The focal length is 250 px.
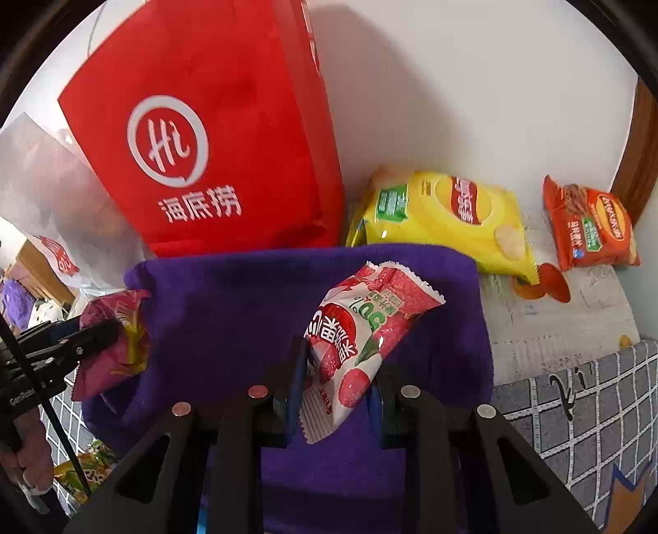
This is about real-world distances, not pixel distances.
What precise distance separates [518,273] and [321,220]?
0.185 meters

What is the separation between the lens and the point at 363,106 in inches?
8.42

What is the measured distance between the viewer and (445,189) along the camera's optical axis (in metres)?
0.222

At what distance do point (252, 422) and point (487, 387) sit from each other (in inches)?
4.96

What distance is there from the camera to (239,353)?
19.5 centimetres

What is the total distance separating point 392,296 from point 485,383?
87 millimetres

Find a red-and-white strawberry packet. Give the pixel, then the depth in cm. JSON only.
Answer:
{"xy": [362, 333], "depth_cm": 9.1}

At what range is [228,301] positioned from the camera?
226mm

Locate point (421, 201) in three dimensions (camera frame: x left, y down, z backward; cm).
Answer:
(-8.0, -7.1, -21.5)

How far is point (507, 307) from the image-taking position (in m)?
0.189

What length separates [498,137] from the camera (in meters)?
0.213

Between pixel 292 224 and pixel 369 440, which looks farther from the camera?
pixel 292 224

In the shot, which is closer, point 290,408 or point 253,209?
point 290,408

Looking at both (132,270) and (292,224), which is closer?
(292,224)

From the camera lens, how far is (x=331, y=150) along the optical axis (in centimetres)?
21.7

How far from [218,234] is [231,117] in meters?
0.116

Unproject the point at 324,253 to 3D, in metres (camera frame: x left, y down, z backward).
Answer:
(0.008, -0.021, -0.208)

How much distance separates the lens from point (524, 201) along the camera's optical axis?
264 mm
